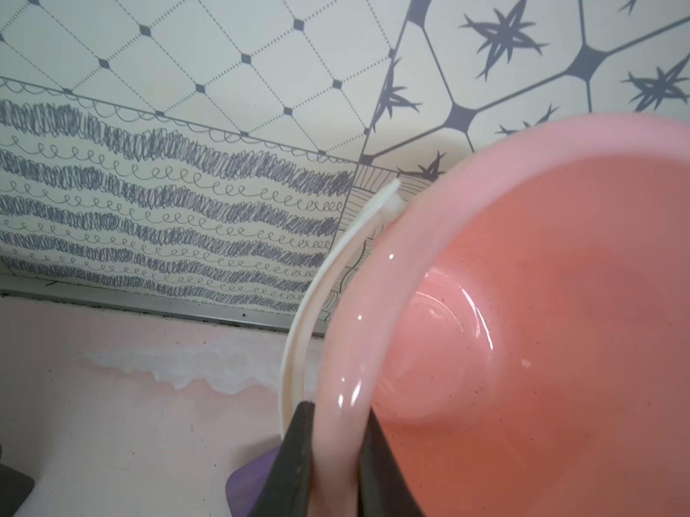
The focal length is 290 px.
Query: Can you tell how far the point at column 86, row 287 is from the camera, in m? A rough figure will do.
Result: ~0.39 metres.
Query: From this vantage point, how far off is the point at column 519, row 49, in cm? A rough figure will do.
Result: ~21 centimetres.
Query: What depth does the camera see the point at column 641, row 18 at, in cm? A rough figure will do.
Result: ~20 centimetres.
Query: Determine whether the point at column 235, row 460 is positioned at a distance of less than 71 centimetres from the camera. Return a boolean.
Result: True
